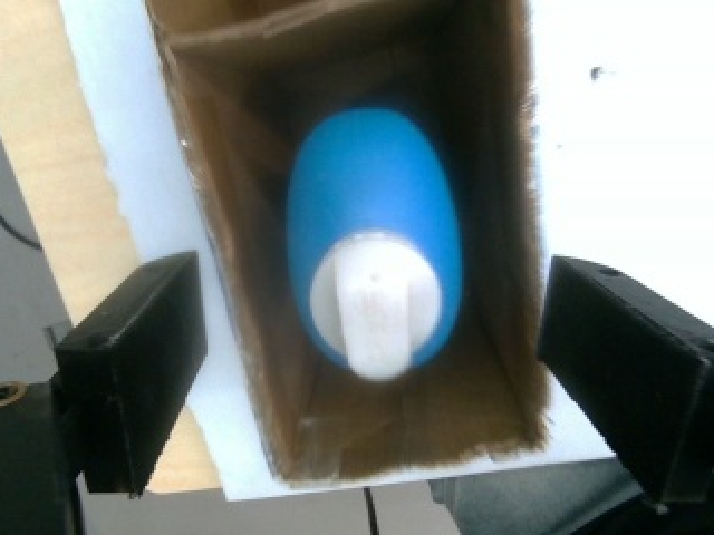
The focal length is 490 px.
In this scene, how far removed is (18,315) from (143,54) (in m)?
1.022

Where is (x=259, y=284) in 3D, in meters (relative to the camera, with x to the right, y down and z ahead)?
(-0.035, 0.006, 0.174)

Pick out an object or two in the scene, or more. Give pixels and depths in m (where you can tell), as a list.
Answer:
- white cap (375, 308): 0.126 m
- bottle (375, 239)

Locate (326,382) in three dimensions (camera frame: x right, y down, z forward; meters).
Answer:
(-0.013, 0.049, 0.207)

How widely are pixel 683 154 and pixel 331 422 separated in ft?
0.847

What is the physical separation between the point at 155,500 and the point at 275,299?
3.952 feet

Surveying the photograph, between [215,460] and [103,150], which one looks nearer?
[103,150]

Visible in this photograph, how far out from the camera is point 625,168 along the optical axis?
296 millimetres

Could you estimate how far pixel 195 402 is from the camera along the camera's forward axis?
355 millimetres

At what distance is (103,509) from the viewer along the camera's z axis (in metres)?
1.173

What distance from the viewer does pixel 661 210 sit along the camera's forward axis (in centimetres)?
30.2

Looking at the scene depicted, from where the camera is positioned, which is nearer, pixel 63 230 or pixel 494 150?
pixel 494 150

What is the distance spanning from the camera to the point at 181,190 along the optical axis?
31.8 cm

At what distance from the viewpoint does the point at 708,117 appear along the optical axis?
0.287 meters

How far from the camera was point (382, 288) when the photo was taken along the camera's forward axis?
12.5 cm

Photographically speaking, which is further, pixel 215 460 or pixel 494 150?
pixel 215 460

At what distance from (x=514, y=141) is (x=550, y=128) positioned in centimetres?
17.0

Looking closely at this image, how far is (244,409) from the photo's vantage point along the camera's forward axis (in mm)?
354
